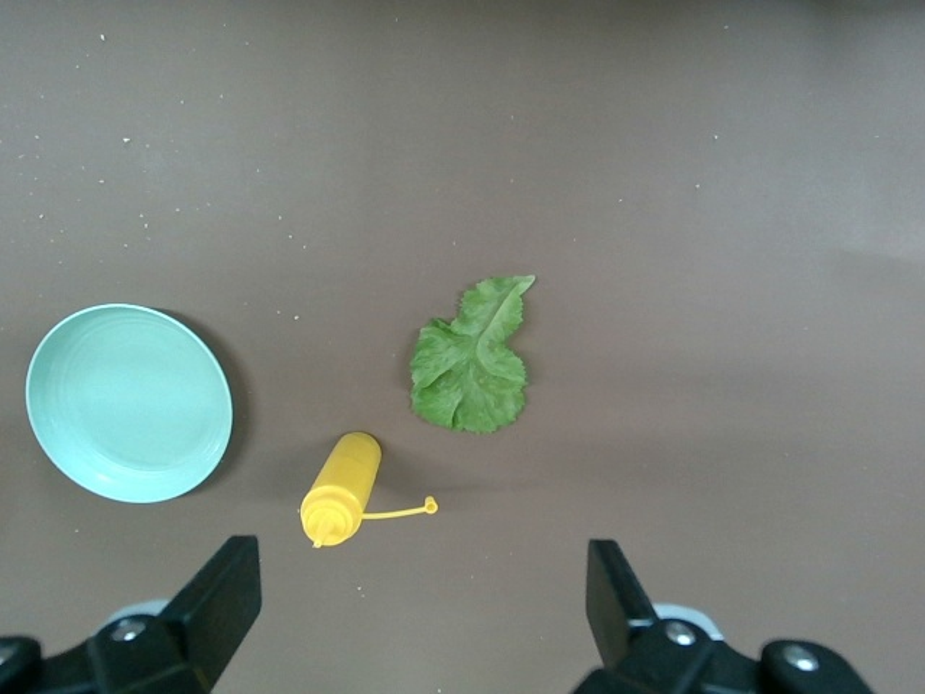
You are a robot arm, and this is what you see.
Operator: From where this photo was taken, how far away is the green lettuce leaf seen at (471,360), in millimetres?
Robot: 541 mm
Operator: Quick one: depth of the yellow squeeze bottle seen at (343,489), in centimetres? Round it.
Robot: 43 cm
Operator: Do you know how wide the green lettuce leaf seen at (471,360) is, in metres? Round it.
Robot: 0.10 m
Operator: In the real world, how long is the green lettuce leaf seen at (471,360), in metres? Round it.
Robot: 0.14 m
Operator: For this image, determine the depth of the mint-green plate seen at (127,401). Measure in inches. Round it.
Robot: 22 in
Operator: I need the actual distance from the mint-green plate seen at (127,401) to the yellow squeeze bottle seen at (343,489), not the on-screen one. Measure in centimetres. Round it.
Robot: 28 cm
